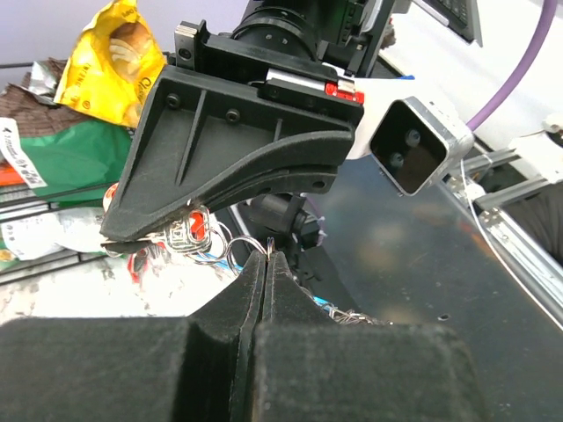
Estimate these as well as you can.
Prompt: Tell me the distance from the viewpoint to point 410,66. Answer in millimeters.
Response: Approx. 2617 millimeters.

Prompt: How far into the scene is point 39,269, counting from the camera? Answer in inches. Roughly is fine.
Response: Approx. 21 inches.

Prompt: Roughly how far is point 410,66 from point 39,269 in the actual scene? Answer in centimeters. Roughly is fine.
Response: Approx. 277 centimeters.

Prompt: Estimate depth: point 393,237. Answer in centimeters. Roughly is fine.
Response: Approx. 70 centimeters.

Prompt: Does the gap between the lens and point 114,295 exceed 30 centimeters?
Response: Yes.

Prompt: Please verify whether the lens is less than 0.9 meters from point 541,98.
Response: No.

